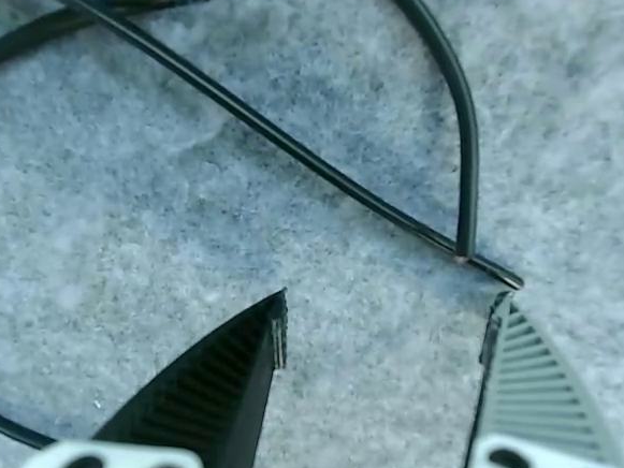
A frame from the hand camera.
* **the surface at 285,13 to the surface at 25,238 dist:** 10.5 centimetres
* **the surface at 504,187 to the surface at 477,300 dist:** 3.5 centimetres
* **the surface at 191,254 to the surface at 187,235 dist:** 0.6 centimetres
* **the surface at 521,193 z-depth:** 14.1 centimetres
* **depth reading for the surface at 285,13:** 13.2 centimetres
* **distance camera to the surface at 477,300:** 15.0 centimetres
